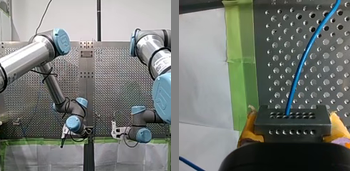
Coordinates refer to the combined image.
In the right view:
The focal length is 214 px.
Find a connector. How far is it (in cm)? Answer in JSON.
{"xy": [292, 123], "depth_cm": 12.1}
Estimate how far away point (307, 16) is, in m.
0.321
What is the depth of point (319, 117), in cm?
12.6
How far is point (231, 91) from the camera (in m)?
0.370
